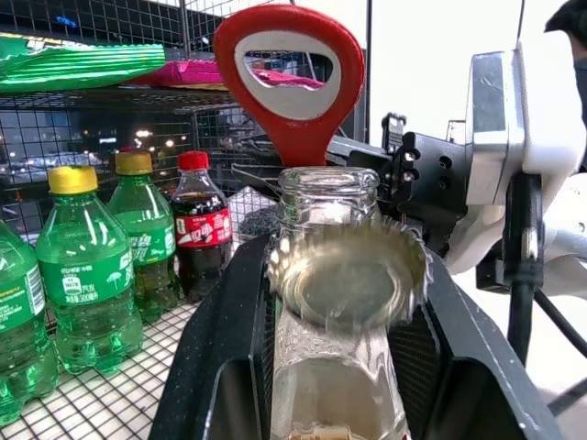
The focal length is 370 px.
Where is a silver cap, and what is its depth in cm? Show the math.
Pixel: (349, 279)
Edges: (270, 285), (430, 270)
Size in pixels = √((430 − 270)² + (285 − 270)²) = 161 px
Actual size ≈ 3.2 cm
Distance from the camera = focal length × actual size ÷ size in pixels = 370 × 3.2 ÷ 161 = 7.4 cm
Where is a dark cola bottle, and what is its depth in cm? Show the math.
Pixel: (198, 203)
Edges: (175, 228), (230, 222)
Size in pixels = √((230 − 175)² + (228 − 222)²) = 55 px
Actual size ≈ 5.6 cm
Distance from the camera = focal length × actual size ÷ size in pixels = 370 × 5.6 ÷ 55 = 37.7 cm
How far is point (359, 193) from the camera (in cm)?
8.3
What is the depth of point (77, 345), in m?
0.272
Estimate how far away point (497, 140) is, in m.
0.103
